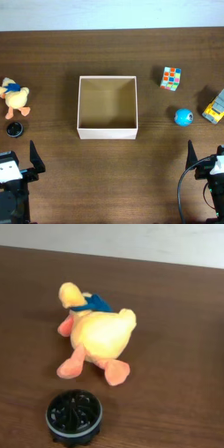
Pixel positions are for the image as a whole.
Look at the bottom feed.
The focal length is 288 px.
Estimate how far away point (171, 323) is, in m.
0.43
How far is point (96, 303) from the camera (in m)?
0.36
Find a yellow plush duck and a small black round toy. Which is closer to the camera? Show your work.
Yellow plush duck: pixel (96, 336), depth ≈ 32.0 cm
Small black round toy: pixel (74, 415), depth ≈ 25.8 cm
Compare the depths: 25.8 < 32.0
Closer: small black round toy
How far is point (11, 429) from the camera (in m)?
0.27
